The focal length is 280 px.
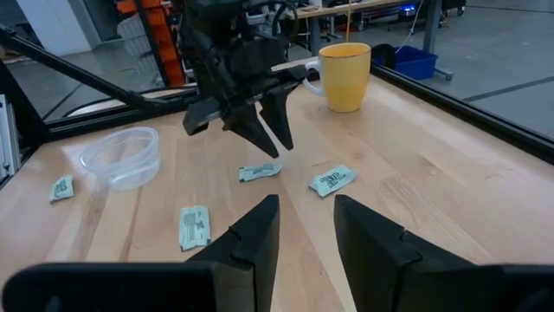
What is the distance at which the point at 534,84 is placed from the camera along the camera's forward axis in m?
2.151

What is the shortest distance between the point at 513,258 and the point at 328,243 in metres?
0.155

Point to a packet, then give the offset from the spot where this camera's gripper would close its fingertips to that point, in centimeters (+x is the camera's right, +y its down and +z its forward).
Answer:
[259,172], offset (-3.6, 0.1, 26.9)

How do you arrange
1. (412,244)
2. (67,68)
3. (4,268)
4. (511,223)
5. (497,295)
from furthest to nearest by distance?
(67,68) → (4,268) → (511,223) → (412,244) → (497,295)

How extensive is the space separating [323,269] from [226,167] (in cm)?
20.9

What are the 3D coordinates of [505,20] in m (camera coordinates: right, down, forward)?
(3.086, -1.863, 3.768)

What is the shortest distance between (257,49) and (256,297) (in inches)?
10.99

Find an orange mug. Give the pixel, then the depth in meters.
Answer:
(344, 77), 0.448 meters

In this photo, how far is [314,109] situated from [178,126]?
26.1 cm

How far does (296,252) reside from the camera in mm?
268

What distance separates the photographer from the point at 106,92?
1.780 ft

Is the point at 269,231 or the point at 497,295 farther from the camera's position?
the point at 269,231

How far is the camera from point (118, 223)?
0.334m

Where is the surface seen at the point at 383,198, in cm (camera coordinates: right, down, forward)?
(11.7, 4.6, 31.1)

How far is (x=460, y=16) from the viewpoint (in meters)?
4.335

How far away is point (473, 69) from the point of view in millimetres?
2549

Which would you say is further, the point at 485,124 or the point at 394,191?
the point at 485,124

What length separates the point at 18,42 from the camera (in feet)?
1.527

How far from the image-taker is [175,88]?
2.300 ft
